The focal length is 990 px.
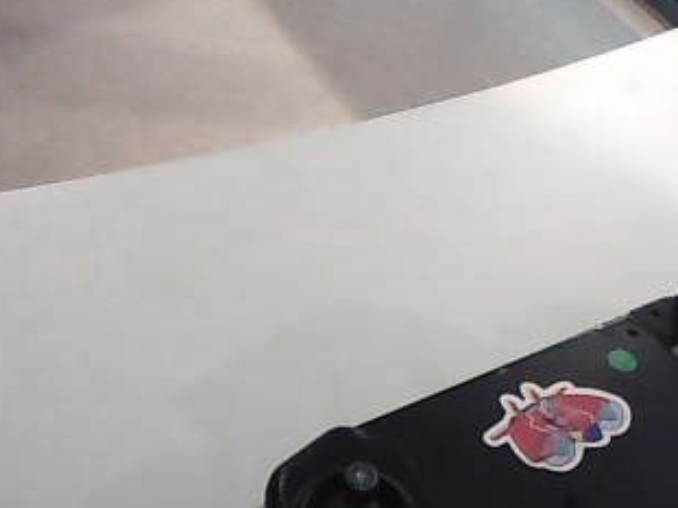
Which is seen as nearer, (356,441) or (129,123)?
(356,441)

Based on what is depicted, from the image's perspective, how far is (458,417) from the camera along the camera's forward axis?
1.003ft

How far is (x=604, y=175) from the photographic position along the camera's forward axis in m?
0.44

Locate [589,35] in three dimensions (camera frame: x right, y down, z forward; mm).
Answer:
(460, -402, 1801)

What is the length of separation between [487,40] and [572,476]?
1.53 metres

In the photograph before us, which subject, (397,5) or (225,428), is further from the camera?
(397,5)

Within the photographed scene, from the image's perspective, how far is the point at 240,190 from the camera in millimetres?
410

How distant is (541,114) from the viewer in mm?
470

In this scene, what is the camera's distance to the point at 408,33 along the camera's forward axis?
1735mm

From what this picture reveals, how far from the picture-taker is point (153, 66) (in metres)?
1.58

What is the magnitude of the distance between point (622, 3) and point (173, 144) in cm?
94.8

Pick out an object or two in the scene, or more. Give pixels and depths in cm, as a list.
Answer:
- remote control (615, 430): 30.9 cm

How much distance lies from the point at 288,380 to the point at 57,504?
0.274 feet

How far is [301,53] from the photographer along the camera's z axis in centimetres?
165.7

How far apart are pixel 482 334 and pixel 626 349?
0.06 m

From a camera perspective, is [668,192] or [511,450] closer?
[511,450]

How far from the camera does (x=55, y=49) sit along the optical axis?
1587 mm

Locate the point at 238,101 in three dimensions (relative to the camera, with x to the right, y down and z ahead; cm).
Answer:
(-15.0, -23.2, 155.1)
